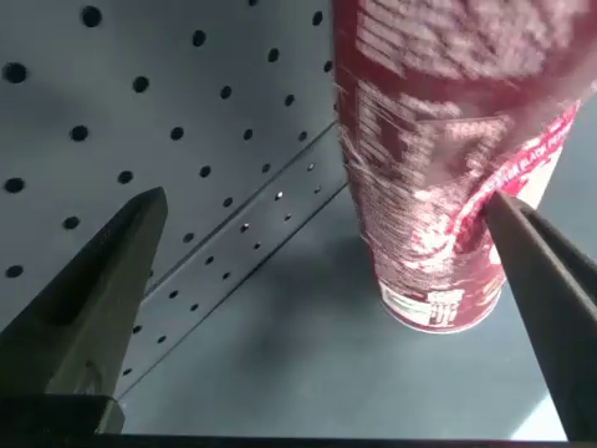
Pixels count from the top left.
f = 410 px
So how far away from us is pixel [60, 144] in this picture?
12.5 centimetres.
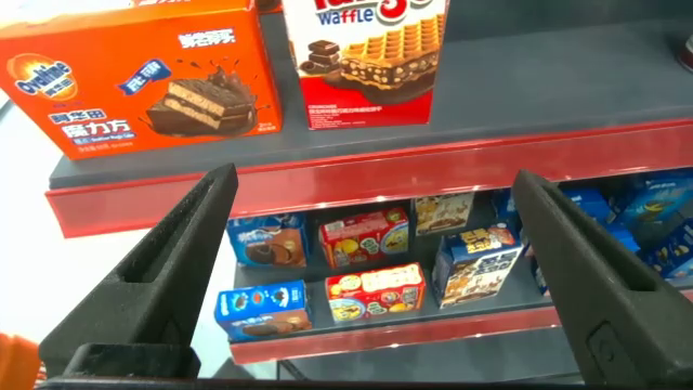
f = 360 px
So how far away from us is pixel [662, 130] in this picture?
26.4 centimetres.
